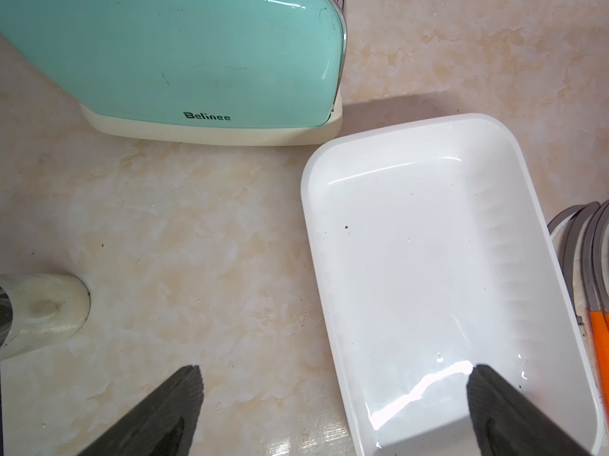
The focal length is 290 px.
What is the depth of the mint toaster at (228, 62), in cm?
21.8
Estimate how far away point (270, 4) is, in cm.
17.6
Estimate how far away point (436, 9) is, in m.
0.412
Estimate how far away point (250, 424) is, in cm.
29.7
